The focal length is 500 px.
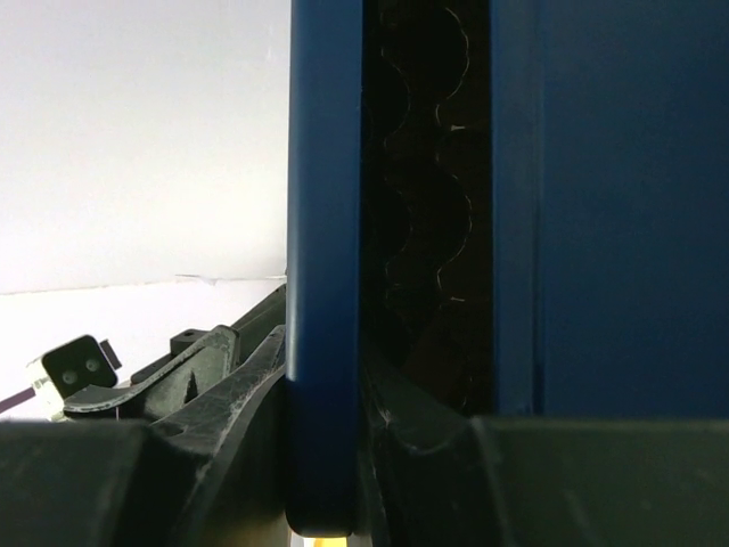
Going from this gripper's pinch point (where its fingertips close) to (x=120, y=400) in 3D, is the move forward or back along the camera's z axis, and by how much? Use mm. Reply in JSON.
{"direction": "forward", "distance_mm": 112}

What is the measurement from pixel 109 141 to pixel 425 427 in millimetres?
466

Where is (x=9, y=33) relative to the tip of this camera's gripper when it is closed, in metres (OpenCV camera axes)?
(-0.228, -0.182, 0.168)

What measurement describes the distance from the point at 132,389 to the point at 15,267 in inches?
22.89

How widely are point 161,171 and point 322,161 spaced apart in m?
0.467

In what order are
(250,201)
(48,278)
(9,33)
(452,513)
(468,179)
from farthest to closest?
(48,278)
(250,201)
(9,33)
(468,179)
(452,513)

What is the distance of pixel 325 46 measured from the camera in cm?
9.2

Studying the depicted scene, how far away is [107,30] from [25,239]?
0.410 m

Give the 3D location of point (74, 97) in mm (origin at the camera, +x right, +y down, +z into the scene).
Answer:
(-234, -142, 381)

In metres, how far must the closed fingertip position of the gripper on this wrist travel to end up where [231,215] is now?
0.518

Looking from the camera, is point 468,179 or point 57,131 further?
point 57,131

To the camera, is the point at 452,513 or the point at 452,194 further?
the point at 452,194

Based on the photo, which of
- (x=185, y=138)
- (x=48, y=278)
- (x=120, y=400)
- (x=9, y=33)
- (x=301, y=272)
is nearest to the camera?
(x=301, y=272)

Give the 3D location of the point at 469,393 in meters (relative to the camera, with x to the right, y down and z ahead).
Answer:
(0.030, 0.034, 0.143)

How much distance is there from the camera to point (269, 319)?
0.293 metres

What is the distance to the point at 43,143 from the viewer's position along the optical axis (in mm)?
427

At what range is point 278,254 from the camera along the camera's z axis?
2.617 ft

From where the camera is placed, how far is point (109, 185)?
1.672 feet

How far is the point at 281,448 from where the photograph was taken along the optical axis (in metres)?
0.096

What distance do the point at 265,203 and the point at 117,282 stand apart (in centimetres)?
38.3

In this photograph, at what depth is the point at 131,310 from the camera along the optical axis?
840mm

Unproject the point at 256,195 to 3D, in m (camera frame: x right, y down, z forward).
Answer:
(-0.131, -0.094, 0.591)

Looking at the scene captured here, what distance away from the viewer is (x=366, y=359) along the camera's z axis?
0.109m

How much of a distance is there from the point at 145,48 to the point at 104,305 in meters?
0.609

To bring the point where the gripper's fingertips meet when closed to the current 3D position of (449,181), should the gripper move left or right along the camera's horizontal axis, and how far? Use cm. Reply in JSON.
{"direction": "right", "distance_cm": 3.8}

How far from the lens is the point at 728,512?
0.104 feet
